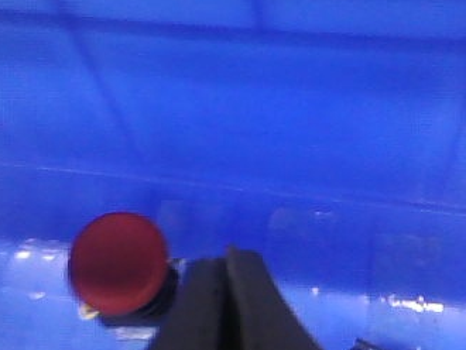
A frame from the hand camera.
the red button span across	1.4in
